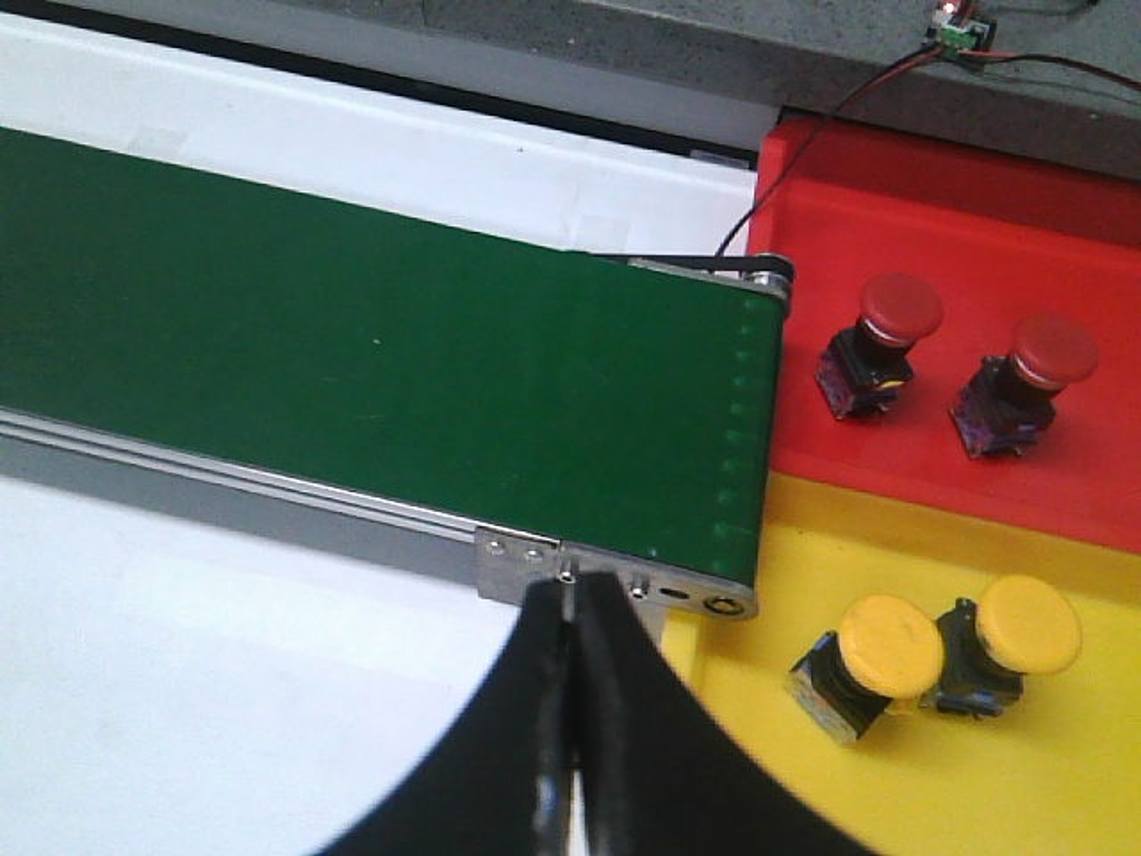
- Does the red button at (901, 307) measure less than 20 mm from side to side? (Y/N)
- N
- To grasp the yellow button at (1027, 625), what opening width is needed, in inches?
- Around 1.5 in across.
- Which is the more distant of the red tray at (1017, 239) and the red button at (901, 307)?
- The farther one is the red tray.
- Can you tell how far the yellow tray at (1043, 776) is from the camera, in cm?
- That's 37.1 cm.
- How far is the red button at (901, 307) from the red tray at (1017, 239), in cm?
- That's roughly 19.2 cm.
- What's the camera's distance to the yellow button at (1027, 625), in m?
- About 0.327 m.
